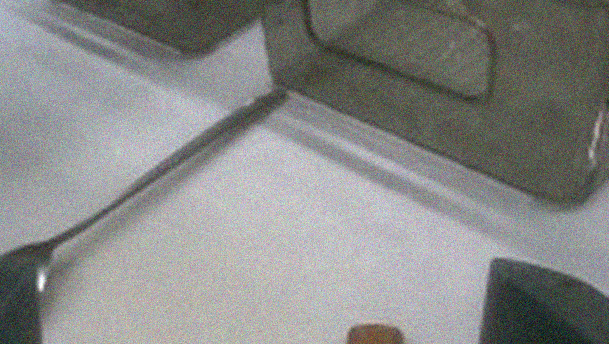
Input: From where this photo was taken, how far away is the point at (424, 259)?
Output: 24.8 centimetres
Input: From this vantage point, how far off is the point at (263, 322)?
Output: 23.2 centimetres
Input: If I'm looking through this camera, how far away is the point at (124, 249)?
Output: 26.5 centimetres
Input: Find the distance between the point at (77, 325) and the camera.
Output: 23.6 centimetres
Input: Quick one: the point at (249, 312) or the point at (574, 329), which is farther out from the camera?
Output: The point at (249, 312)
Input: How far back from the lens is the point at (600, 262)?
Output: 24.0 centimetres
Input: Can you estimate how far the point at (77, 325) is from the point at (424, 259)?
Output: 12.0 centimetres
